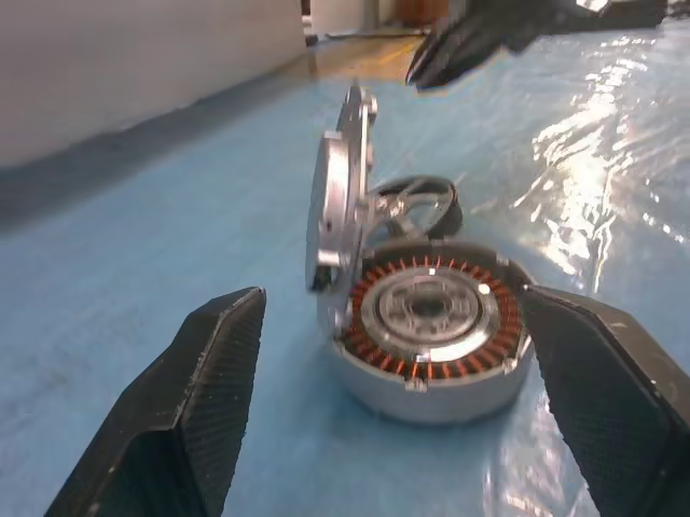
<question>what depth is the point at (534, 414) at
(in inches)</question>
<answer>6.6 in from the camera.</answer>
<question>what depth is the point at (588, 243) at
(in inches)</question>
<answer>10.0 in from the camera.</answer>
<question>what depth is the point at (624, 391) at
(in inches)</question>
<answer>2.6 in from the camera.</answer>
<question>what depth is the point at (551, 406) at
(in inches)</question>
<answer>3.6 in from the camera.</answer>
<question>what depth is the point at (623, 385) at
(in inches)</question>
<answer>2.6 in from the camera.</answer>
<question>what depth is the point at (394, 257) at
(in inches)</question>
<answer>8.4 in from the camera.</answer>
